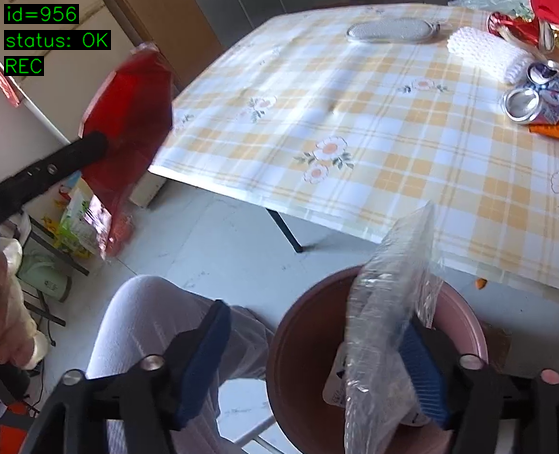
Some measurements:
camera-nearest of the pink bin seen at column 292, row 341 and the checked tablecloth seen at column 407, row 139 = The checked tablecloth.
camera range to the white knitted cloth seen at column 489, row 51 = 268 millimeters.
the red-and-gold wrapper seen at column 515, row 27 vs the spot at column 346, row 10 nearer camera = The red-and-gold wrapper seen at column 515, row 27.
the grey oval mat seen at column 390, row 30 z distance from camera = 404 millimeters.
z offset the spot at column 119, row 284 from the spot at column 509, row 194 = 933 millimeters.
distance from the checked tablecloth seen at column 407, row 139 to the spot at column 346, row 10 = 517 millimeters.
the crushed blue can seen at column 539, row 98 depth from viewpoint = 200 millimeters.
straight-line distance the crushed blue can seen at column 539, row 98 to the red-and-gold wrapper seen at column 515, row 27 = 131 millimeters.
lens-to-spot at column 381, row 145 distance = 297 millimeters.
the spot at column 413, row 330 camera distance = 94 millimeters.
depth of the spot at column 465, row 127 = 264 millimeters.
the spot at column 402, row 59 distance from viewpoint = 371 millimeters.
